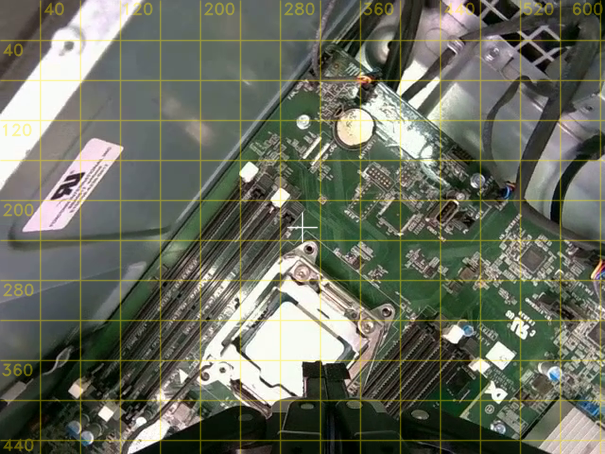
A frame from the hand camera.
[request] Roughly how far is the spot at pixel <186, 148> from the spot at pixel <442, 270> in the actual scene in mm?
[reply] 148 mm
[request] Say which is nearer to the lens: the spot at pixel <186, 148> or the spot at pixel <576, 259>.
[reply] The spot at pixel <186, 148>
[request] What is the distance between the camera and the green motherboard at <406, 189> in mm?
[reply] 206 mm
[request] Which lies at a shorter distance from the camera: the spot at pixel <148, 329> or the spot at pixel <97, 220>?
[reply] The spot at pixel <97, 220>
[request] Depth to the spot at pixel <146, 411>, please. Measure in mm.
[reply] 212 mm
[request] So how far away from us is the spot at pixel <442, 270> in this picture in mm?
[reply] 208 mm
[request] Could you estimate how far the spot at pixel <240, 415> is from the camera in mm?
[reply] 106 mm
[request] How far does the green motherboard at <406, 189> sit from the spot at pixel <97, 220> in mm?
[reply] 151 mm
